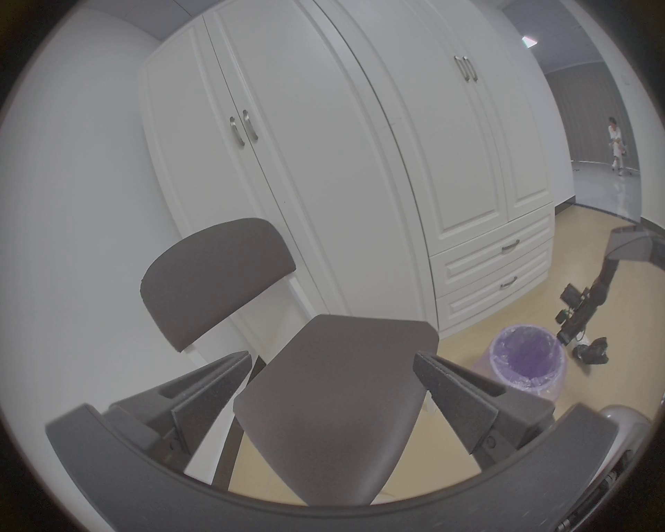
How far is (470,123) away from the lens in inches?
15.85

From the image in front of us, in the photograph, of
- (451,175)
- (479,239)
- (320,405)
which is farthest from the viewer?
(479,239)

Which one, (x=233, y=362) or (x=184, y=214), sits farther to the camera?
(x=184, y=214)

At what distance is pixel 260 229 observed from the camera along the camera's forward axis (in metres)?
0.490

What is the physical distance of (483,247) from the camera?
0.558m

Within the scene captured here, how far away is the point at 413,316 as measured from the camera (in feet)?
2.177

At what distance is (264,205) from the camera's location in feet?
1.688

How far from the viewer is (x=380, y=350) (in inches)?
13.36

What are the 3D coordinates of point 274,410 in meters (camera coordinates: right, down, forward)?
(-0.114, 0.283, 0.285)

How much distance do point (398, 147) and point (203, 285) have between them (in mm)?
634

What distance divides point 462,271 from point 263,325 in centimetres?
80.8

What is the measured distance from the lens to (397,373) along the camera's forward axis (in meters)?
0.277

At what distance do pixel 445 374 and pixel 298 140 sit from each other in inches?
22.82

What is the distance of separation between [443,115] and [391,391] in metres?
0.744

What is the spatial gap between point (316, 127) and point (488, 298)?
3.104 feet

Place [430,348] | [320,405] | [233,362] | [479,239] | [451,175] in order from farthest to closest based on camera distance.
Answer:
[479,239], [451,175], [430,348], [320,405], [233,362]

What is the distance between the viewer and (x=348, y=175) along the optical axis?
486mm

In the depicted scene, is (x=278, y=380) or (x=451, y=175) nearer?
(x=278, y=380)

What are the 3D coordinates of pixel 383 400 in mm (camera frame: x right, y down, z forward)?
(83, 215, 242)

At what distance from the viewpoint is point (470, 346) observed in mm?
620

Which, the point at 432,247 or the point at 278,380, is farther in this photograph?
the point at 432,247

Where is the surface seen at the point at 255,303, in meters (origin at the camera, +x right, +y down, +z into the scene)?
(-0.290, 0.141, 0.639)

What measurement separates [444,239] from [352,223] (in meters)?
0.327
